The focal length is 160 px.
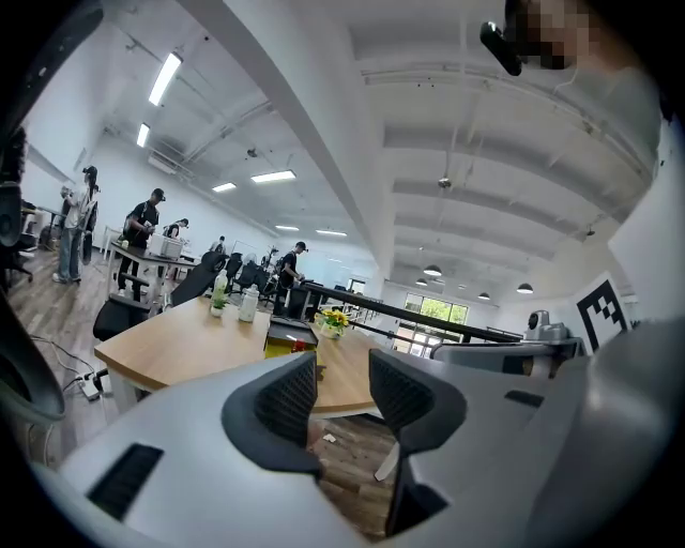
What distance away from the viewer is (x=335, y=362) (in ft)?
2.043

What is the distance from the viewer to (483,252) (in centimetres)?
462.5

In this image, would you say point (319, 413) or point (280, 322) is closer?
point (319, 413)

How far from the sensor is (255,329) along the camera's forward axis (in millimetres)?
698

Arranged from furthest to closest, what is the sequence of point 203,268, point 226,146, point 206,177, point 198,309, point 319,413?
point 206,177 → point 226,146 → point 203,268 → point 198,309 → point 319,413

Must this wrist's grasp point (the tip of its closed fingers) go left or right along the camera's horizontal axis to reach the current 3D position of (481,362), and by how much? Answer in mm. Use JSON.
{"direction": "right", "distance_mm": 102}

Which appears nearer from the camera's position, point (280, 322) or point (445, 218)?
point (280, 322)

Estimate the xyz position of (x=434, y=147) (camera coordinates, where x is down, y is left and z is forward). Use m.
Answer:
(-1.981, -1.421, 1.928)

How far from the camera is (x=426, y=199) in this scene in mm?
3558

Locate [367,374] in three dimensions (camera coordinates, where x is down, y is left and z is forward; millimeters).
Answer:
(401, -101, 585)

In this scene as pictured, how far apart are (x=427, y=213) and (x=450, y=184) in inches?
94.44

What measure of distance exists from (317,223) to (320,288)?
507.4cm

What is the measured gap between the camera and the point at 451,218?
3966 millimetres

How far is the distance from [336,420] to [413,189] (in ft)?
13.608

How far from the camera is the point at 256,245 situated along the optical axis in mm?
5665

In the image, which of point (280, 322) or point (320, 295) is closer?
point (280, 322)

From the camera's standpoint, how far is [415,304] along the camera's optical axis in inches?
229.70

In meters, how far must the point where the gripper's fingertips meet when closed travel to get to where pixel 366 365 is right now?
0.670

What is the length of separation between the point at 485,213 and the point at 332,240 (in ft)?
16.262

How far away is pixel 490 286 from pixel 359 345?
7.406 m

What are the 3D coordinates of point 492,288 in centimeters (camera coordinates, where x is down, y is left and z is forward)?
(58.2, -620.8, 525.0)

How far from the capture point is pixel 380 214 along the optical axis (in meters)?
3.262

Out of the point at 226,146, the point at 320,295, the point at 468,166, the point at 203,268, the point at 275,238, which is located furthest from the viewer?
the point at 275,238

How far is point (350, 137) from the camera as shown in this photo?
1.436m

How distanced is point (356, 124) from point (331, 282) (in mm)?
4635

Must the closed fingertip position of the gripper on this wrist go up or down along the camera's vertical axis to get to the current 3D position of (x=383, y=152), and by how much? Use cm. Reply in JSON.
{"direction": "up", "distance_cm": 226.6}

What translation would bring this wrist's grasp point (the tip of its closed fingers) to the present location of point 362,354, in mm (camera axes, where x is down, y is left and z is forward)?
(364, -94, 673)
